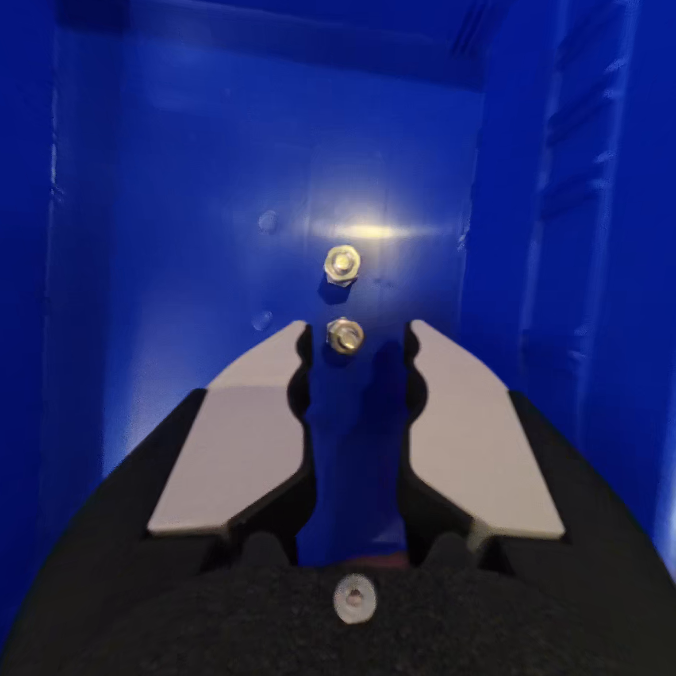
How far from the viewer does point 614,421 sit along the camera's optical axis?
8.2cm

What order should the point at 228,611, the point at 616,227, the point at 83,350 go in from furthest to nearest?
the point at 83,350, the point at 616,227, the point at 228,611

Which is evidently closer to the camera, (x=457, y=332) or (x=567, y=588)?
(x=567, y=588)

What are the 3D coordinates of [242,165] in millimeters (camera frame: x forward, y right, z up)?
(166, -42, 77)

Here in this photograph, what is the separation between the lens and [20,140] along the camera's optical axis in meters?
0.148

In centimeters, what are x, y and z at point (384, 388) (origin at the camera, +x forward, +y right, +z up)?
(17.1, 2.3, -2.5)

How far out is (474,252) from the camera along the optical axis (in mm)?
162

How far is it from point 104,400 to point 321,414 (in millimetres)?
97

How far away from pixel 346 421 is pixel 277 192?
11.1cm

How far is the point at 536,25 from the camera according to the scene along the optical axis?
0.130m

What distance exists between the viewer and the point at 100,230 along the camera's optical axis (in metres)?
0.164

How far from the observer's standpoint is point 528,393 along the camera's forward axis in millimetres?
115

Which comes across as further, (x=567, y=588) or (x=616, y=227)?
(x=616, y=227)

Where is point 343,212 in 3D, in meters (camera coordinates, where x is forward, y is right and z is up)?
(0.168, 0.004, 0.058)

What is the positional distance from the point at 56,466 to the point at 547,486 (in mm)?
196

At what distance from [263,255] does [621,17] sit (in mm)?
140

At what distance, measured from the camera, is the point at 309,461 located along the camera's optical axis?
7.3cm

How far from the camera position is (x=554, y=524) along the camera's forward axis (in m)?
0.059

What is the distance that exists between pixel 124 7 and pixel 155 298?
0.122 m

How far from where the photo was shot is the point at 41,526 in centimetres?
16.4

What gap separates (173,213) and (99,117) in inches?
1.90

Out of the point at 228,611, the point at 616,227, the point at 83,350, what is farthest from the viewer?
the point at 83,350
